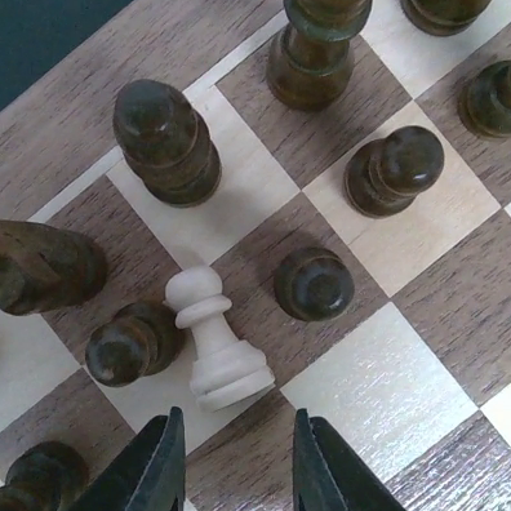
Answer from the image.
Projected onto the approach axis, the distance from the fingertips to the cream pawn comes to 14 mm.
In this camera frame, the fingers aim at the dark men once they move up.
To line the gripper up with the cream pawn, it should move 5 mm to the left and 13 mm up.
